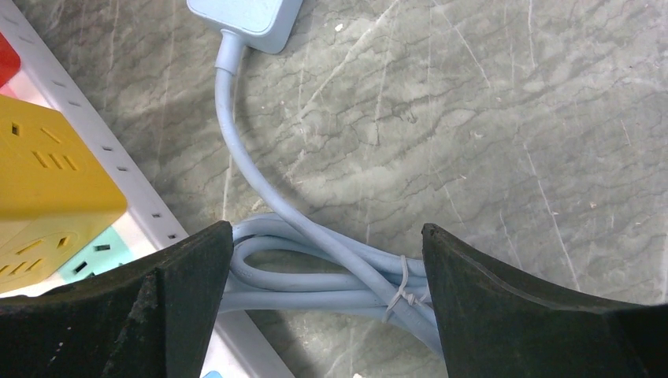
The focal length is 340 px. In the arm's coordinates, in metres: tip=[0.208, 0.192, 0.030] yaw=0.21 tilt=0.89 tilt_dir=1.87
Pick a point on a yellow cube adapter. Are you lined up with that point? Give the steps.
Yellow cube adapter: at (63, 202)
Where the gripper would land, going straight down: (331, 227)
Error right in the picture: about -0.093 m
Error up in the picture: about 0.013 m
Picture right, in the arm's axes = (cos(yaw), sin(yaw)) = (cos(0.21), sin(0.21)) = (0.978, 0.208)
Picture up, in the arm's axes = (-sin(yaw), cos(yaw)) = (-0.208, 0.978)
Move = error right * picture right + error up * picture up = -0.093 * (0.978, 0.208) + 0.013 * (-0.208, 0.978) = (-0.094, -0.007) m
New position = tip + move = (0.208, 0.192) + (-0.094, -0.007) = (0.114, 0.185) m
Distance to move = sqrt((-0.094)^2 + (-0.007)^2) = 0.094 m
Lined up (within 0.02 m)? 0.094 >= 0.02, so no
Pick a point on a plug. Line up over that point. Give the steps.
Plug: at (258, 20)
Where the gripper would land, going straight down: (331, 227)
Error right in the picture: about -0.031 m
Error up in the picture: about 0.095 m
Picture right, in the arm's axes = (cos(yaw), sin(yaw)) = (cos(0.21), sin(0.21)) = (0.978, 0.208)
Picture up, in the arm's axes = (-sin(yaw), cos(yaw)) = (-0.208, 0.978)
Move = error right * picture right + error up * picture up = -0.031 * (0.978, 0.208) + 0.095 * (-0.208, 0.978) = (-0.050, 0.086) m
New position = tip + move = (0.208, 0.192) + (-0.050, 0.086) = (0.158, 0.278) m
Distance to move = sqrt((-0.050)^2 + 0.086^2) = 0.099 m
Lined up before moving (within 0.02 m)? 0.099 >= 0.02, so no
